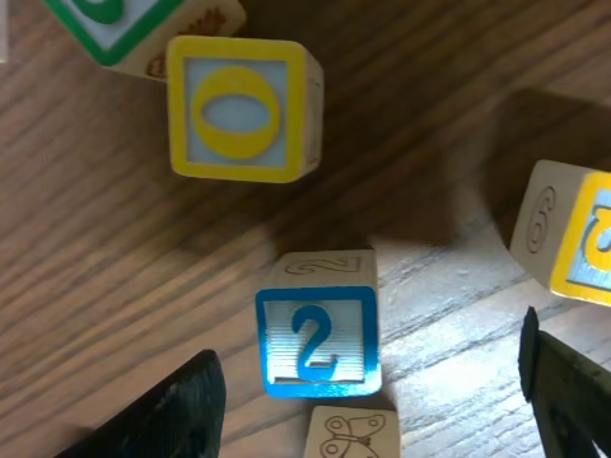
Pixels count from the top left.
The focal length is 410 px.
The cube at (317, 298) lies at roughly 9.9 centimeters from the camera.
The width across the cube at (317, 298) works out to 2.9 centimeters.
